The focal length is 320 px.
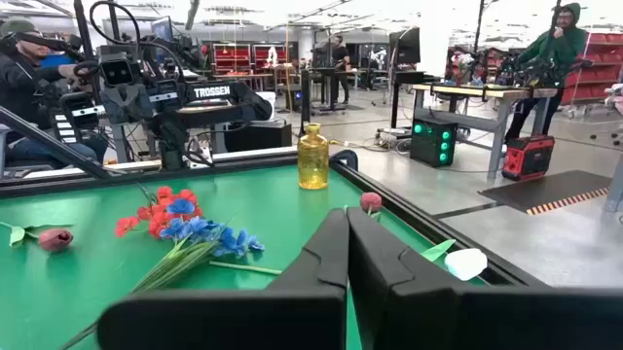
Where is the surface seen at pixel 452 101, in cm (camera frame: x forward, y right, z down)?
(350.4, 158.6, -78.7)

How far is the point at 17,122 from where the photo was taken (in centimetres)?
60.5

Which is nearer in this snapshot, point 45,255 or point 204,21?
point 45,255

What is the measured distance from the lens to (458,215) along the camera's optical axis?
7.781 feet

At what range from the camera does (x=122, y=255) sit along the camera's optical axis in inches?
16.91

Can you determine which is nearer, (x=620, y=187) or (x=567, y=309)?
(x=567, y=309)

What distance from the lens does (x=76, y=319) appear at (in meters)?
0.319

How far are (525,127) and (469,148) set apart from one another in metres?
0.762

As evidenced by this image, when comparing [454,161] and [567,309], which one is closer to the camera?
[567,309]

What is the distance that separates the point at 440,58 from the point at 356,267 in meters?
3.877

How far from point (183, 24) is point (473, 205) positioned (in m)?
4.438

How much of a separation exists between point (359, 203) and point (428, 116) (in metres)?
3.314

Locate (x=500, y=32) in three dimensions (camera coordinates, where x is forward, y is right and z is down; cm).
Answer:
(402.5, 245.8, -179.7)

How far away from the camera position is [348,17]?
16.054 ft

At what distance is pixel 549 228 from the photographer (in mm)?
2145

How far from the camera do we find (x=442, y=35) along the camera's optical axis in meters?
3.397

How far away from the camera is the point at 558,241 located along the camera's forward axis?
6.570ft

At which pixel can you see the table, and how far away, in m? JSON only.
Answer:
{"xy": [487, 92], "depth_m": 2.902}
